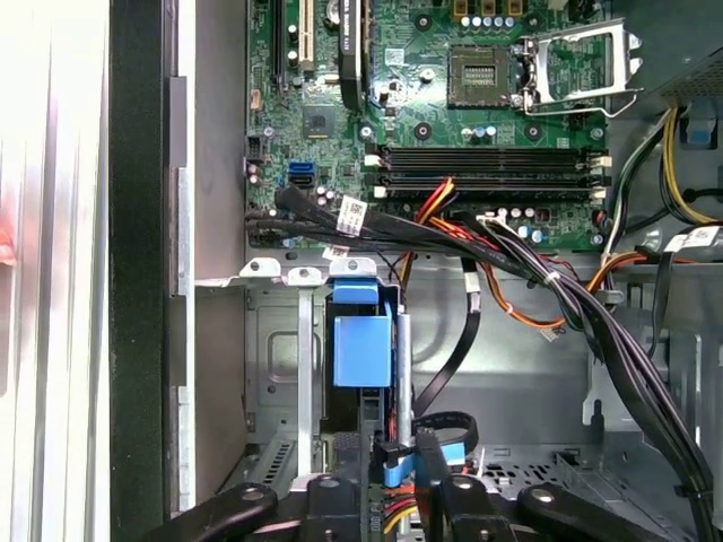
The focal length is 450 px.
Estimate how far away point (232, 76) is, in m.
0.278
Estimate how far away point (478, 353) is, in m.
0.322
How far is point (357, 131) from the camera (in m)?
0.304
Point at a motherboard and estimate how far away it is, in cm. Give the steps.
Location: (380, 98)
Edge pixels: (247, 125), (604, 125)
Apparent span = 604 - 247 = 357 px
True span: about 24.3 cm
Depth = focal length * true span / apparent span = 450 * 24.3 / 357 = 30.6 cm
